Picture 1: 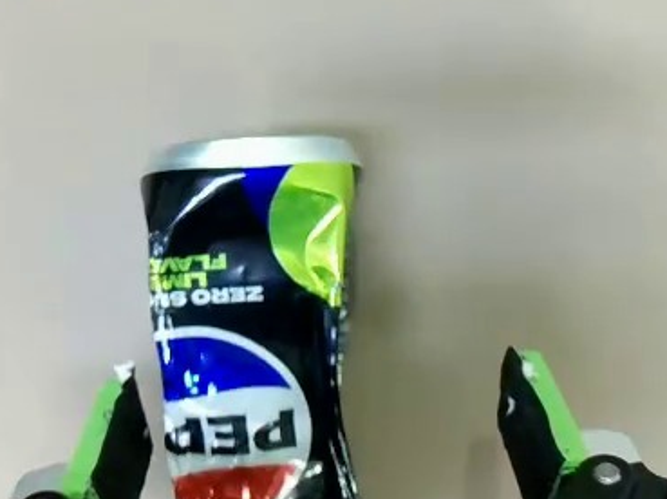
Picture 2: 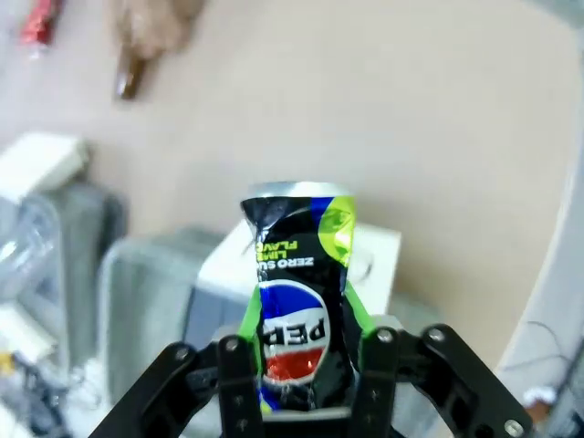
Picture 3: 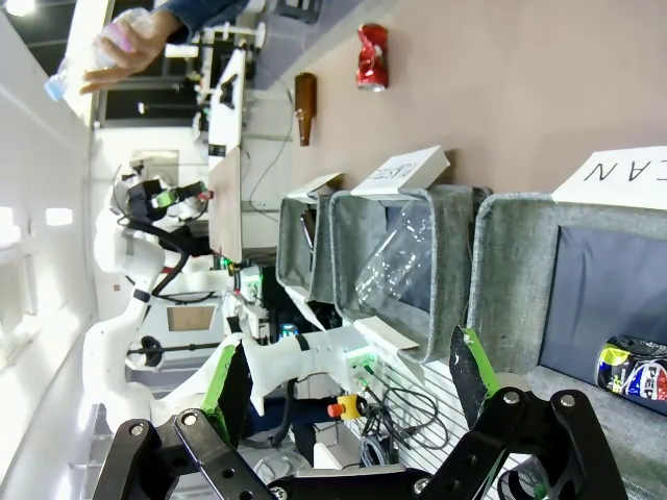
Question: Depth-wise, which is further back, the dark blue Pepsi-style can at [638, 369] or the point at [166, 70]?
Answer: The point at [166, 70].

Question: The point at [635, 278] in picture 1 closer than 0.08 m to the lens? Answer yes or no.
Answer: No.

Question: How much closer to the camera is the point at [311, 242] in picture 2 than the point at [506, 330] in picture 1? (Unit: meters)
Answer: 0.047 m.

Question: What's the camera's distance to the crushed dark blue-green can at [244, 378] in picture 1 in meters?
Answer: Approx. 0.130 m.

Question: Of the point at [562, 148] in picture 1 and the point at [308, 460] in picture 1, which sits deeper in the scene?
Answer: The point at [562, 148] in picture 1.

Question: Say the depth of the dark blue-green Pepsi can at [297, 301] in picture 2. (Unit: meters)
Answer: Approx. 0.124 m.

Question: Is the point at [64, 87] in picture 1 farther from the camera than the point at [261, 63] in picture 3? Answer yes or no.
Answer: No.

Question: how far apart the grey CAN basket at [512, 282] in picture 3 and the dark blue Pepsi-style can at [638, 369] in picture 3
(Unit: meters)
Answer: Approx. 0.172 m.

